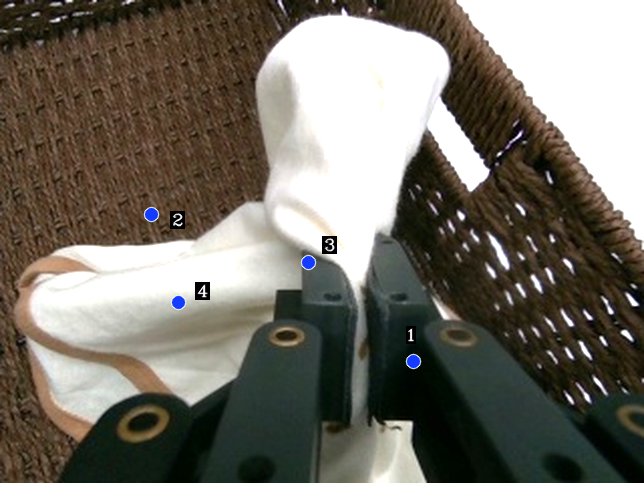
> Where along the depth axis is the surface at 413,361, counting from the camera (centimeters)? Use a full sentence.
Seen from the camera, the surface at 413,361 lies at a depth of 8.0 centimetres.
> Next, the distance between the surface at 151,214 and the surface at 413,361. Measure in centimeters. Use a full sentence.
The actual distance between the surface at 151,214 and the surface at 413,361 is close to 18.4 centimetres.
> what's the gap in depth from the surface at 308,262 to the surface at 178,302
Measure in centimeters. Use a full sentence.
The surface at 178,302 is more remote from the camera than the surface at 308,262 by 3.1 centimetres.
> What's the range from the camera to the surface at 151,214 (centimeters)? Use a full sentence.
The depth of the surface at 151,214 is 22.6 centimetres.
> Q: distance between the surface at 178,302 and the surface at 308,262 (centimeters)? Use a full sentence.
Going straight from the surface at 178,302 to the surface at 308,262 covers 5.1 centimetres.
